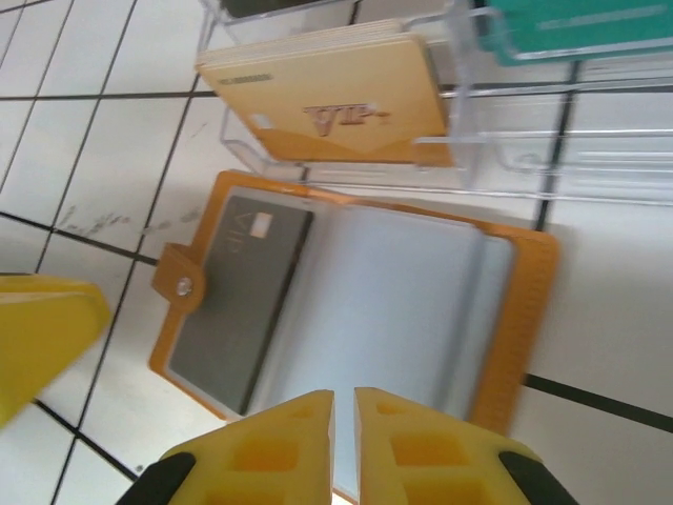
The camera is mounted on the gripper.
Input: Out of pixel (100, 269) and pixel (371, 328), which is closer in?
Output: Pixel (371, 328)
Input: Depth to pixel (296, 216), please.
Output: 17.3 centimeters
Input: From where the camera sits, does pixel (327, 402) lie nearer than pixel (67, 254)?
Output: Yep
Input: What is the depth value of pixel (571, 237)?
Output: 13.0 centimeters
Input: Please tell me the depth of pixel (500, 180) as seen from the camera.
Output: 14.4 centimeters
